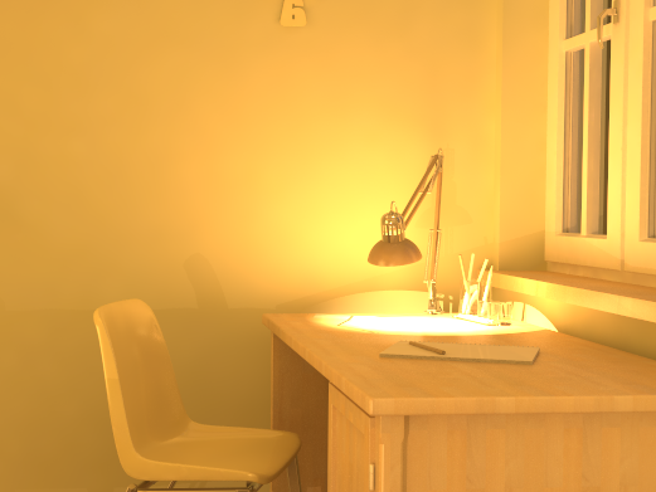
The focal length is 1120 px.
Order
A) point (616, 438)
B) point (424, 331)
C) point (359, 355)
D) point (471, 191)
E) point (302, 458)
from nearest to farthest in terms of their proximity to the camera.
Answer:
point (616, 438) < point (359, 355) < point (424, 331) < point (302, 458) < point (471, 191)

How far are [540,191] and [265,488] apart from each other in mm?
1193

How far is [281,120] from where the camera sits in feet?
10.7

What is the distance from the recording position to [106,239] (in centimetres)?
317

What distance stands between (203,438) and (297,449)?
0.87 feet

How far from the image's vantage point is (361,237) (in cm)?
331

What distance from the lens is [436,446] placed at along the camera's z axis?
1.85 meters

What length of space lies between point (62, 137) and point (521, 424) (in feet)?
5.79

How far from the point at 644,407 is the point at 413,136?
5.23ft

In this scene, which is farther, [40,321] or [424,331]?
[40,321]

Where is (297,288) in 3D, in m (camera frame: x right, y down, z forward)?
(-0.09, 0.13, 3.28)

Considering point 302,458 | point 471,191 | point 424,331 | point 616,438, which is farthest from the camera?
point 471,191

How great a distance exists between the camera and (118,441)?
250cm

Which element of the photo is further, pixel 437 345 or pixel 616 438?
pixel 437 345

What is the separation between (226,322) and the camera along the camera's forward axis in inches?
128

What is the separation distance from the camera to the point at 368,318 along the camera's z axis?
3008 millimetres

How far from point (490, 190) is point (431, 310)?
0.43 m

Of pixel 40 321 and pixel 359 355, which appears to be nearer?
pixel 359 355

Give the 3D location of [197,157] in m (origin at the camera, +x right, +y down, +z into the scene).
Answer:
(-0.38, -0.25, 3.21)

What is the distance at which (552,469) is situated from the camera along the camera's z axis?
1.89 m

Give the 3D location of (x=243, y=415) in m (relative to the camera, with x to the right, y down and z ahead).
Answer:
(-0.25, 0.50, 3.26)

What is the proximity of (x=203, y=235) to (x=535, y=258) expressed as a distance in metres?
0.98

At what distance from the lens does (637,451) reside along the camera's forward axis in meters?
1.91
